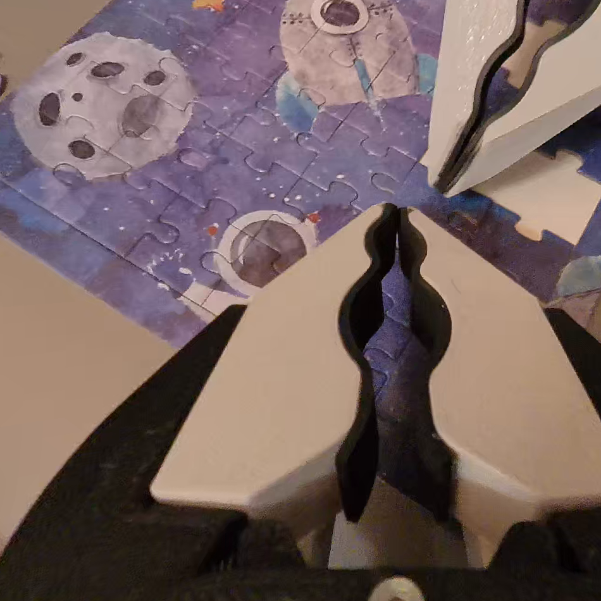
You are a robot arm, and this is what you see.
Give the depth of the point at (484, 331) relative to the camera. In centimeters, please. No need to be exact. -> 9
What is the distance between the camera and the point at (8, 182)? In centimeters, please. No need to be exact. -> 20
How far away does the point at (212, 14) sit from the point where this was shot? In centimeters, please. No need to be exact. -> 20
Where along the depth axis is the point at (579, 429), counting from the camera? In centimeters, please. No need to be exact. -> 7
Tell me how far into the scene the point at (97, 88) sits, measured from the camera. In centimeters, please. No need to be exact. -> 20
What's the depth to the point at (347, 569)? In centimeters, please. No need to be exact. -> 6
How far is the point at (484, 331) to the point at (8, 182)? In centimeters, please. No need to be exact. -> 17
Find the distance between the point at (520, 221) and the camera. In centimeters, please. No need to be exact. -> 16
